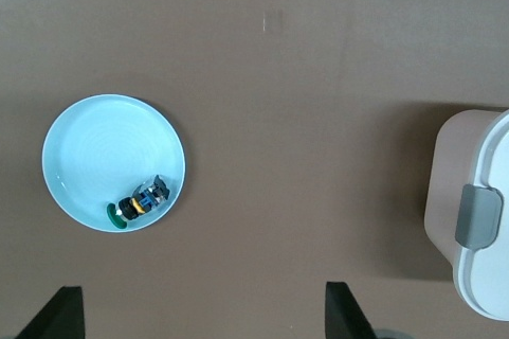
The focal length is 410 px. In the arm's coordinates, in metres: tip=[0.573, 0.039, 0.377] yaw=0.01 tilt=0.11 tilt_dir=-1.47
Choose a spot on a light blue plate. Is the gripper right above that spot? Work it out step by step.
Light blue plate: pixel (110, 142)
Going straight down, the gripper lands at: (222, 126)
Error right in the image ≈ -0.148 m
Error up in the image ≈ -0.019 m
Image right, in the arm's axes = (cos(yaw), sin(yaw)) = (cos(0.01), sin(0.01)) = (1.000, 0.010)
Image up, in the arm's axes = (-sin(yaw), cos(yaw)) = (-0.010, 1.000)
Move = error right * image right + error up * image up = -0.148 * (1.000, 0.010) + (-0.019) * (-0.010, 1.000) = (-0.148, -0.020) m
Goal = tip + move = (0.573, 0.039) + (-0.148, -0.020) = (0.425, 0.019) m
Distance to move = sqrt((-0.148)^2 + (-0.020)^2) = 0.149 m
Lined up (within 0.02 m)? 0.149 >= 0.02, so no
